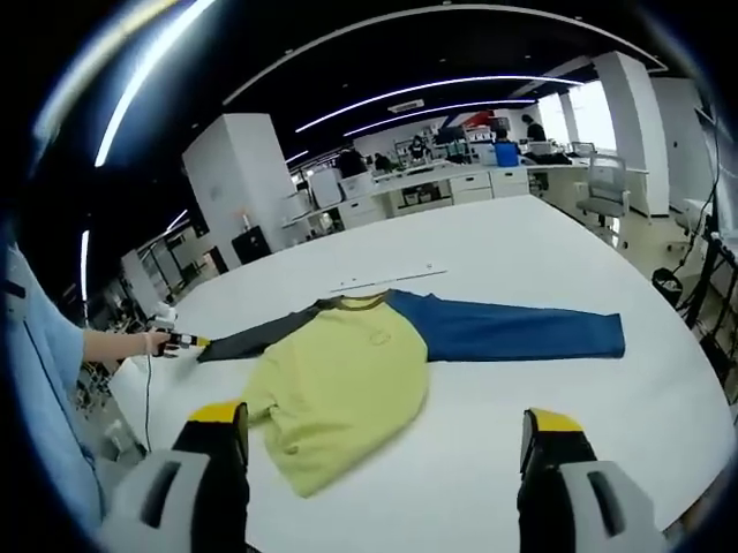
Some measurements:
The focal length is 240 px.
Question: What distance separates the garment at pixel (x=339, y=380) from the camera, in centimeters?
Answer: 34.2 centimeters.

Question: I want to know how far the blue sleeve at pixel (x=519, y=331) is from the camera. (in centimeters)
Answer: 31.5 centimeters.

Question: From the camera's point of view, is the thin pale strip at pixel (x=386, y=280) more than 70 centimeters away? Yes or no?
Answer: No.

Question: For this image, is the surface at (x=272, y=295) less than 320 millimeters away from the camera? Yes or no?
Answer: No.

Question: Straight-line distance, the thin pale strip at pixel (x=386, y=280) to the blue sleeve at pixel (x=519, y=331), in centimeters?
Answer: 34.0 centimeters.

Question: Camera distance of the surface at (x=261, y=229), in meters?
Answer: 2.509 meters.

